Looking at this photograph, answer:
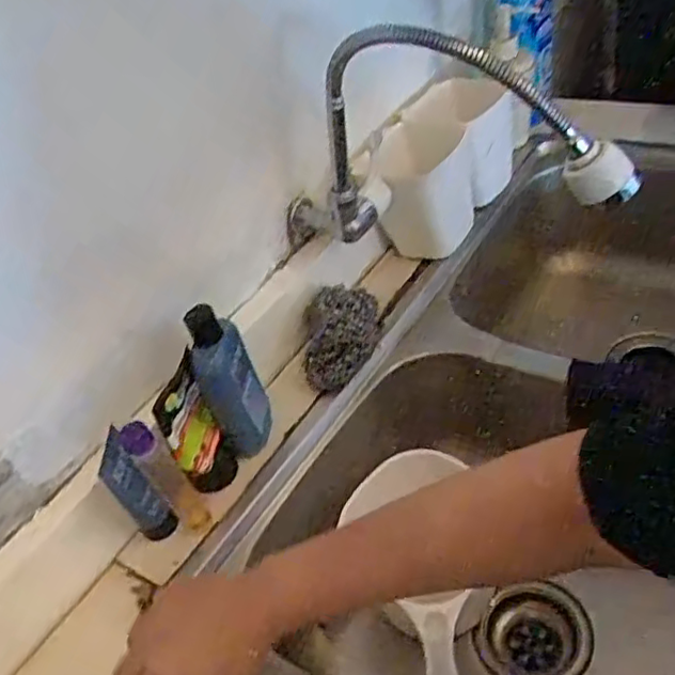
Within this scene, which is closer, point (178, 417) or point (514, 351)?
point (178, 417)

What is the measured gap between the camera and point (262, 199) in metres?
0.710

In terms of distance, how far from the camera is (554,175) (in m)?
0.880

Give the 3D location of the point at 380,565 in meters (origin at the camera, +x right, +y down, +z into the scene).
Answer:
(0.026, 0.138, 0.416)

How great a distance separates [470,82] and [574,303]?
34.6 cm

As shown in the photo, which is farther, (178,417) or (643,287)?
(643,287)

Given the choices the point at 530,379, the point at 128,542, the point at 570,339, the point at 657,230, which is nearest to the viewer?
the point at 128,542

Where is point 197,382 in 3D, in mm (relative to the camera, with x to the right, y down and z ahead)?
(-121, 39, 592)

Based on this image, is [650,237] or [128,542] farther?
[650,237]

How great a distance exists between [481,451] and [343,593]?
0.331m

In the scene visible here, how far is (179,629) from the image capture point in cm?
47.9

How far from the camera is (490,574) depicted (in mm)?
406

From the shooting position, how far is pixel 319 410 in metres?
0.684

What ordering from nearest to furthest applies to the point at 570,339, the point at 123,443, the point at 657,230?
the point at 123,443 → the point at 657,230 → the point at 570,339

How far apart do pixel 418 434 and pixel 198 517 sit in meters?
0.252

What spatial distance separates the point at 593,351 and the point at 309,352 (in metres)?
0.480

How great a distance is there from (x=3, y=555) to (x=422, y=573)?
0.323 meters

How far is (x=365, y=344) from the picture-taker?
68.2 cm

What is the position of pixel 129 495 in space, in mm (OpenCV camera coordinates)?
(-170, 129, 562)

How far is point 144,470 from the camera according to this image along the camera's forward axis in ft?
1.794

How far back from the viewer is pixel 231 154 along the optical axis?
0.690m

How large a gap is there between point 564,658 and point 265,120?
58.3 centimetres

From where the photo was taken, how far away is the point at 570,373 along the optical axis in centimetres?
66.1
